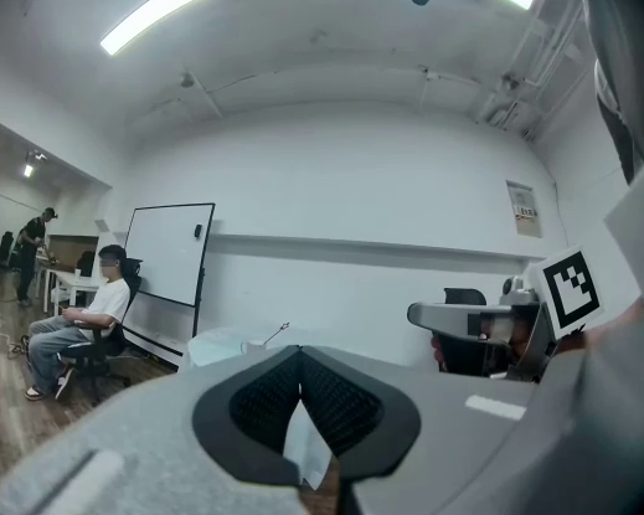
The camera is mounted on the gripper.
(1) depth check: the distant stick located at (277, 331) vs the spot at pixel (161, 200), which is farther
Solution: spot at pixel (161, 200)
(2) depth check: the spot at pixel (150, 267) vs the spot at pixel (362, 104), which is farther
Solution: spot at pixel (362, 104)
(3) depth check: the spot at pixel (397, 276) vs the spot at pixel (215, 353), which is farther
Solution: spot at pixel (397, 276)
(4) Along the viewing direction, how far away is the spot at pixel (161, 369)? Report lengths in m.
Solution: 1.44
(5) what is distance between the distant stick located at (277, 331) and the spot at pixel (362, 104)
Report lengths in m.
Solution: 2.44
